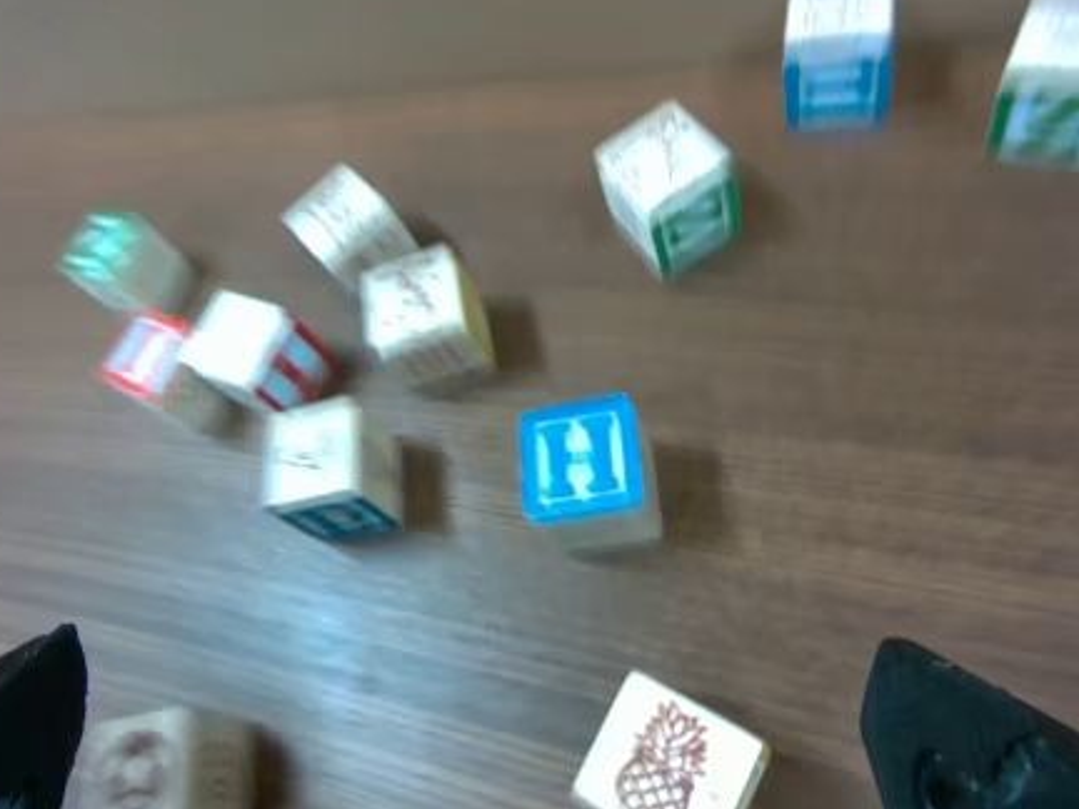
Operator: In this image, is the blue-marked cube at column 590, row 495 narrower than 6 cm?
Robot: yes
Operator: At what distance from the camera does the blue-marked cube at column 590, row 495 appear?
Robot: about 20 cm
